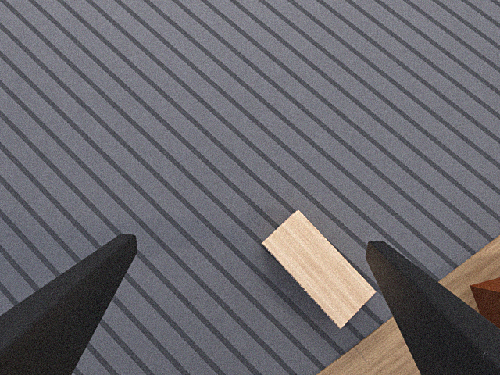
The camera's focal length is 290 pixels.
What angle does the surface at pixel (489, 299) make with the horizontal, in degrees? 90
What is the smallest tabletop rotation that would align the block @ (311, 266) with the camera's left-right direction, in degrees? 47
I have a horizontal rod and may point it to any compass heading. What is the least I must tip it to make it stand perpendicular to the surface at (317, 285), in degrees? 90
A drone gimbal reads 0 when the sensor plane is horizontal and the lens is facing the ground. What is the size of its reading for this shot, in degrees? 10
